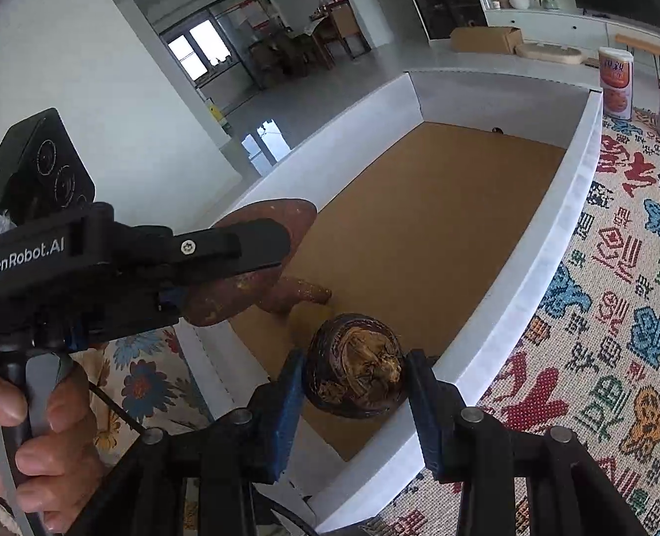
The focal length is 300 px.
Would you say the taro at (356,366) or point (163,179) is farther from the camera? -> point (163,179)
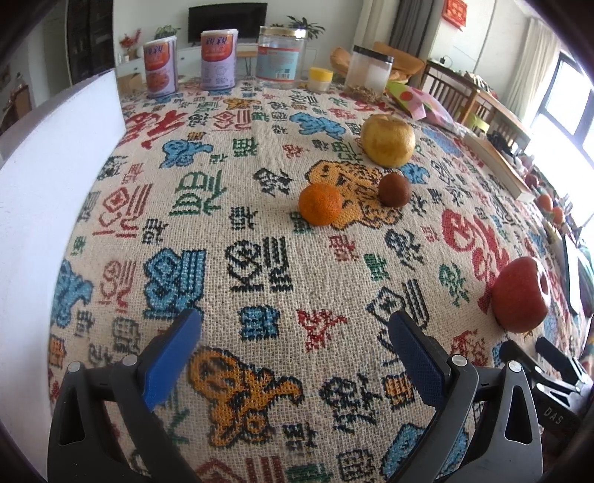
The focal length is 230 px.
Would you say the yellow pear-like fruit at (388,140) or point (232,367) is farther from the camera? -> the yellow pear-like fruit at (388,140)
